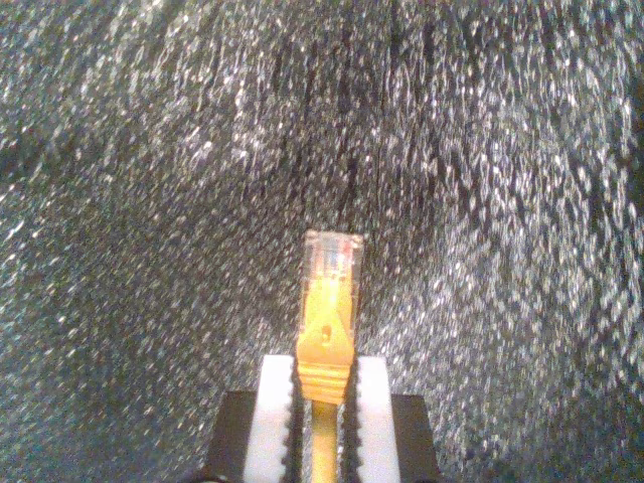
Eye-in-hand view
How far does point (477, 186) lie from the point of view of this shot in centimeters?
Close to 33.4 cm.
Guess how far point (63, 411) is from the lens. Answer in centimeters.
Maybe 35.7 cm.
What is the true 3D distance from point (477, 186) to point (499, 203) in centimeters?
approx 1.5 cm
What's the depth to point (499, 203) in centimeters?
Depth: 33.5 cm.
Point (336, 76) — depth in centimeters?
About 32.8 cm from the camera.
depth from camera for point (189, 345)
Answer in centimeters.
Somewhere near 35.3 cm.
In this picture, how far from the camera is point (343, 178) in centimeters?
It's roughly 33.7 cm from the lens.
